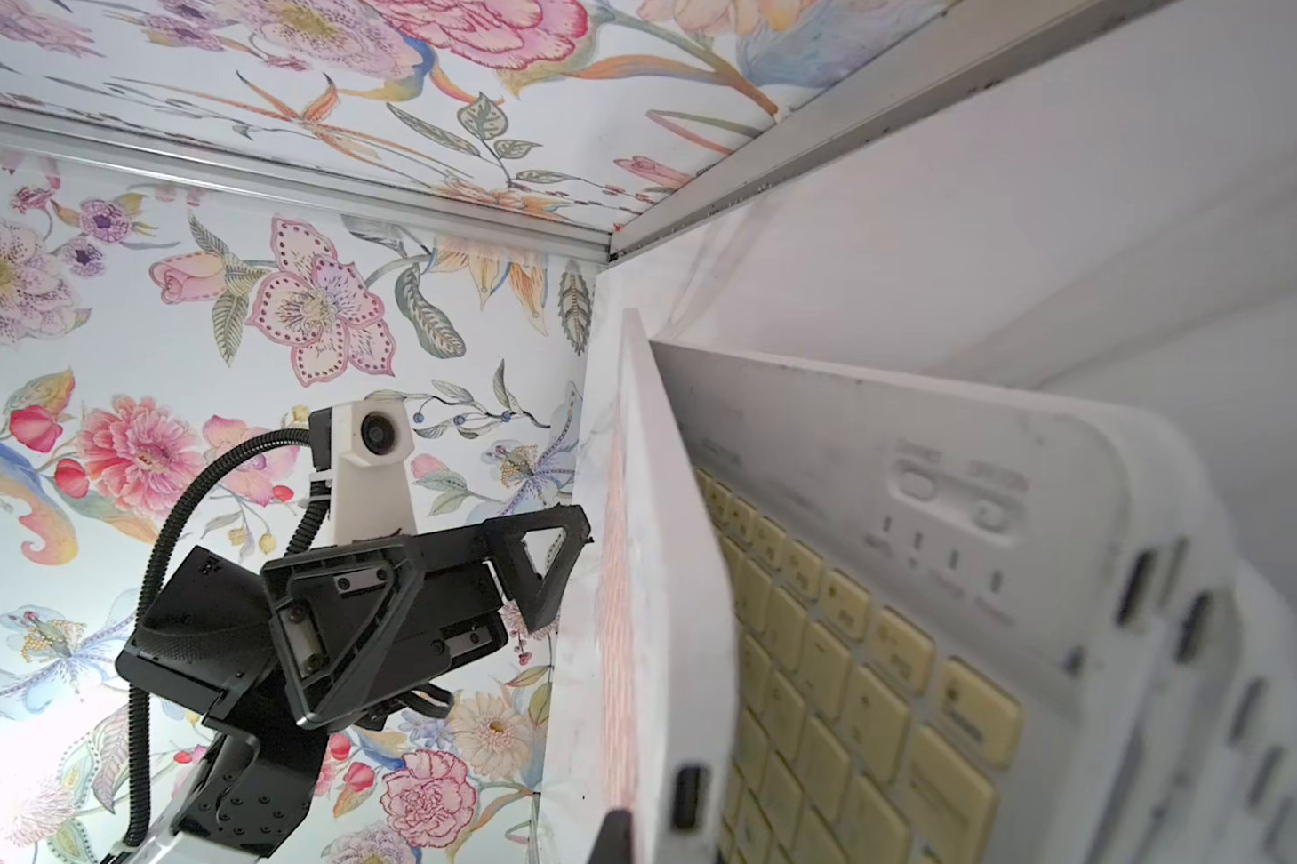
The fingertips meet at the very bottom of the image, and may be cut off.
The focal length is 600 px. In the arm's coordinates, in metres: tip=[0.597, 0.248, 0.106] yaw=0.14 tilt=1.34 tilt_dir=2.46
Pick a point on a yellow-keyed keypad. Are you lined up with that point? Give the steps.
Yellow-keyed keypad: pixel (861, 726)
Going straight down, the gripper lands at: (864, 837)
Error right in the image ~ 0.004 m
Error up in the image ~ 0.018 m
Image right, in the arm's axes = (cos(yaw), sin(yaw)) = (cos(0.14), sin(0.14)) = (0.990, 0.140)
Image up, in the arm's axes = (-sin(yaw), cos(yaw)) = (-0.140, 0.990)
Move = error right * image right + error up * image up = 0.004 * (0.990, 0.140) + 0.018 * (-0.140, 0.990) = (0.001, 0.018) m
Target = tip + move = (0.597, 0.248) + (0.001, 0.018) = (0.598, 0.266) m
Length of the move = sqrt(0.001**2 + 0.018**2) = 0.018 m
Lined up (within 0.02 m)? 0.018 < 0.02, so yes
